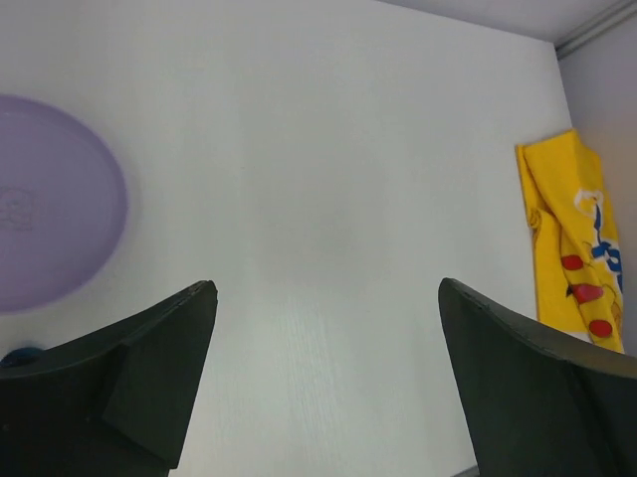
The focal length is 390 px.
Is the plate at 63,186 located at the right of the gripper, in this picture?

Nope.

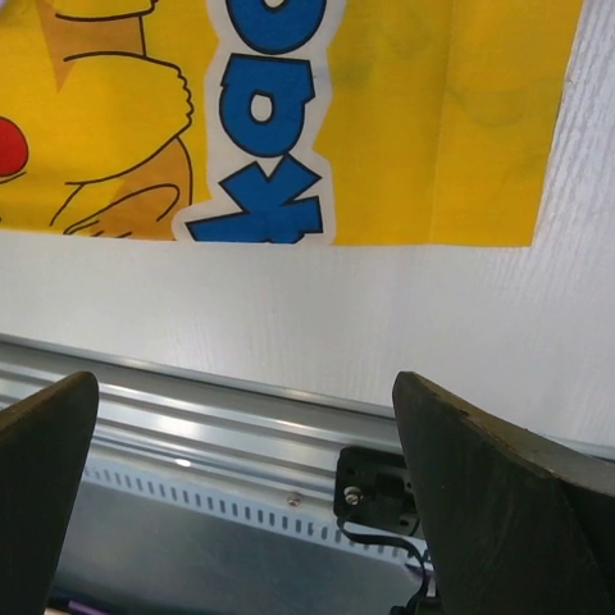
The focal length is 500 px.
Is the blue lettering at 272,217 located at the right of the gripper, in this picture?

Yep.

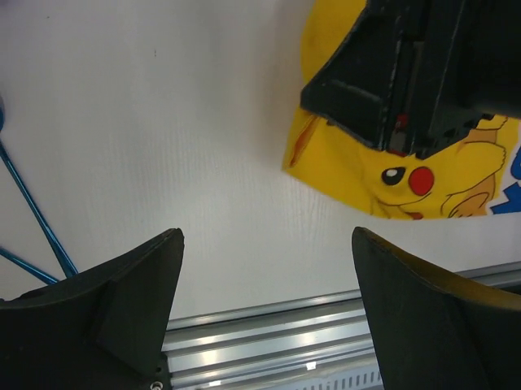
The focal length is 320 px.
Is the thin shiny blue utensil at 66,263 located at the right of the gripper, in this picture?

Nope.

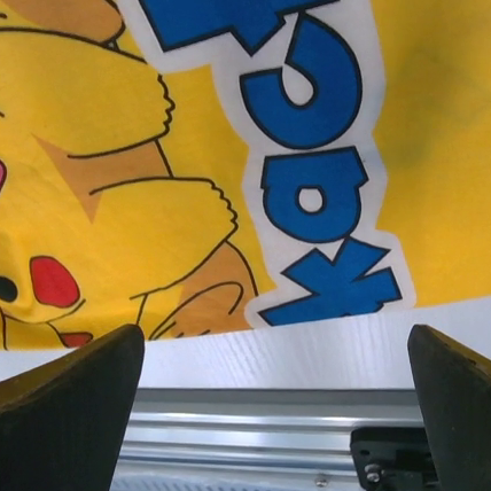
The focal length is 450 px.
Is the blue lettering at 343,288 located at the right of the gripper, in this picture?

Yep.

